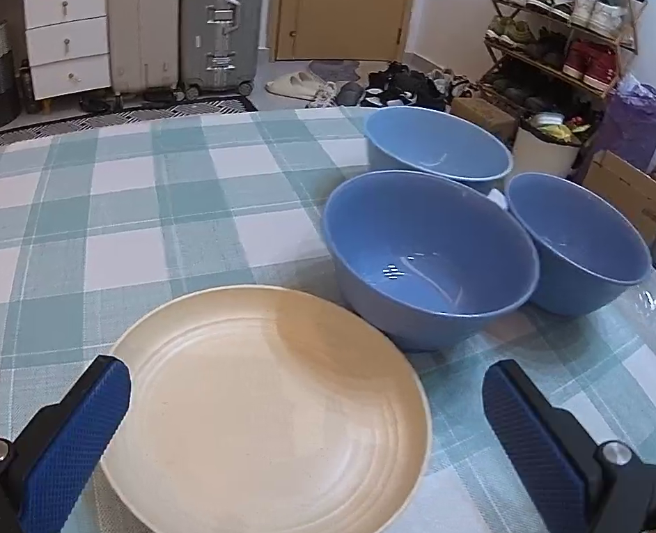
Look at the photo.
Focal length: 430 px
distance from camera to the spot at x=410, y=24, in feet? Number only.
10.1

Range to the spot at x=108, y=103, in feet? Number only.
6.3

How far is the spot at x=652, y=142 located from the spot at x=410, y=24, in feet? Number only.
7.6

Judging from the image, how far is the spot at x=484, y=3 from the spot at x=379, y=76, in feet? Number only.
3.2

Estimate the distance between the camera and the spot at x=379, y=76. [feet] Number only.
7.8

